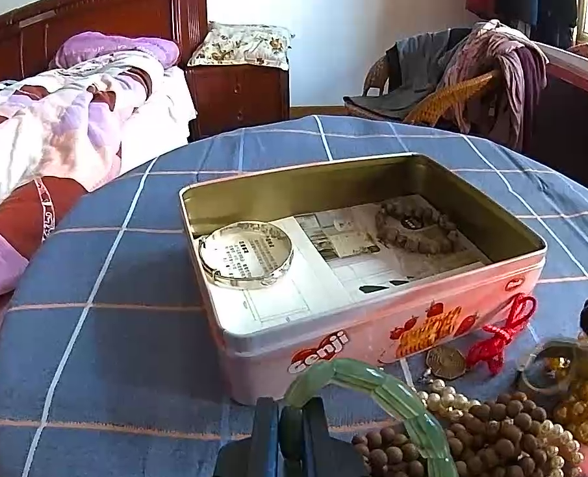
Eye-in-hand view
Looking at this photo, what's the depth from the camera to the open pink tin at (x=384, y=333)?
17.9 cm.

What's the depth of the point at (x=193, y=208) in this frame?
27.2 cm.

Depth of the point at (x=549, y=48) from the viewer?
122.8 cm.

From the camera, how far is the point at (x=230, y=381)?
16.8 cm.

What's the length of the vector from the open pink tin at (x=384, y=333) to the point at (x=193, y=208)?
15.9 cm.

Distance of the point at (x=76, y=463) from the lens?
13.3 cm.

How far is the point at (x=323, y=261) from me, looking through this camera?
26.5 cm.

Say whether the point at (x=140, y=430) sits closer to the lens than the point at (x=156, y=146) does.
Yes.

